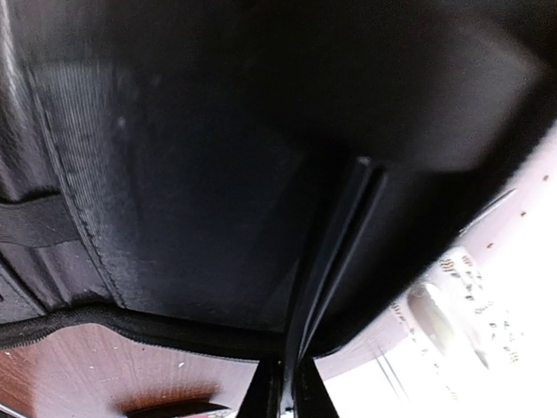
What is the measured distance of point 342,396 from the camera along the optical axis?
620 mm

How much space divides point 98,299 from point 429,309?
7.01 inches

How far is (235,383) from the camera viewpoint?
285 mm

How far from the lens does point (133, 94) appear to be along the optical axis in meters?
0.052

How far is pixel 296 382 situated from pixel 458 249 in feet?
0.664

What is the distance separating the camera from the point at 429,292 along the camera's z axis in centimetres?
19.5

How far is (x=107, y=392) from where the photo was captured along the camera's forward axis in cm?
19.0

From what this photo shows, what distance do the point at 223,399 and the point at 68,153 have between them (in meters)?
0.387

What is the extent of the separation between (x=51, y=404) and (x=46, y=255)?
0.788ft

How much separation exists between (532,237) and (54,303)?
60.4 centimetres

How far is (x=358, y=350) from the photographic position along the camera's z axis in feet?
1.403

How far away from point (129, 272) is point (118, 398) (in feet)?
0.719

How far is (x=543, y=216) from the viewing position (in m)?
0.370

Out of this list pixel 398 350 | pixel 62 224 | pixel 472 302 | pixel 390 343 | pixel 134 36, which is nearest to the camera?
pixel 134 36

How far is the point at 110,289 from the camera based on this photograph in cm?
9.3

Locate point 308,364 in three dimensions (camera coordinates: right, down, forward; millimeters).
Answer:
(9, 47, 83)

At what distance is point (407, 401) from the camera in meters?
0.622

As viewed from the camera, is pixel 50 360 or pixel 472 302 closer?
pixel 50 360

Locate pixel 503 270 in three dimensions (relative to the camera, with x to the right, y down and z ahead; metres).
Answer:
(0.414, 0.113, 0.439)

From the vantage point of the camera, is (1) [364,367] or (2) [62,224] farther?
(1) [364,367]

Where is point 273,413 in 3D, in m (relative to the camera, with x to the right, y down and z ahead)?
(-0.001, 0.052, 0.064)

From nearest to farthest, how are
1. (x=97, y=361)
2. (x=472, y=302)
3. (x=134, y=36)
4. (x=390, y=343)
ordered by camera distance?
(x=134, y=36), (x=97, y=361), (x=472, y=302), (x=390, y=343)

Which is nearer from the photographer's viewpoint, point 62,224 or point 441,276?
point 62,224
